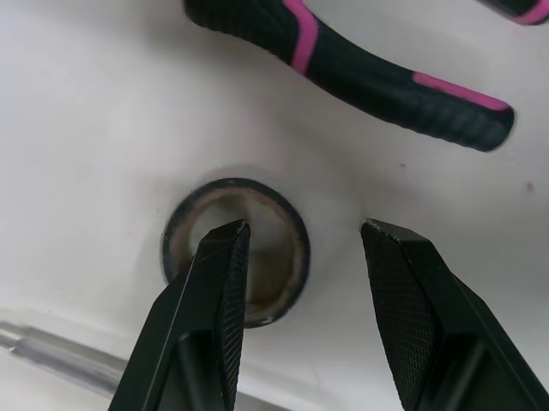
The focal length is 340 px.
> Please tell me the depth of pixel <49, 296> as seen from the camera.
The depth is 10.0 cm.
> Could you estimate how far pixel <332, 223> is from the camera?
About 9.5 cm.
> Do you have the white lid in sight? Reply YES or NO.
NO.
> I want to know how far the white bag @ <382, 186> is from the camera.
I don't see the white bag anywhere in the frame.
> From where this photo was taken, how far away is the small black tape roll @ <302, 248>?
Looks like 9.5 cm.
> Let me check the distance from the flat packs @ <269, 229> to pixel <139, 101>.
I don't see any flat packs in this image.
